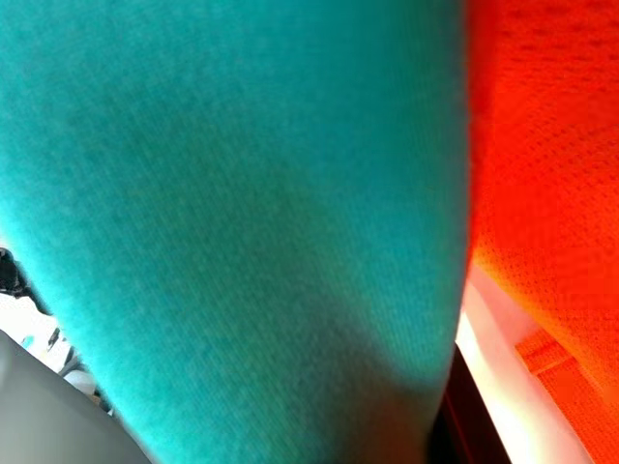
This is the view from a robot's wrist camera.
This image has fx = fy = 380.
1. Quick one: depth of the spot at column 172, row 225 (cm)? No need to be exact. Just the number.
5
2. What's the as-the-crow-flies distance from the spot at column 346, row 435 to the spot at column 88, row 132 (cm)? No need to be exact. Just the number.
6
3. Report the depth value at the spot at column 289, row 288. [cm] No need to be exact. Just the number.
6
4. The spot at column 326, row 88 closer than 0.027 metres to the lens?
No.
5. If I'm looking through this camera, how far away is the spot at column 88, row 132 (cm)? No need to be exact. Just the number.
5
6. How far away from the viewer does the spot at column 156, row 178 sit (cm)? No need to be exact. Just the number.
5
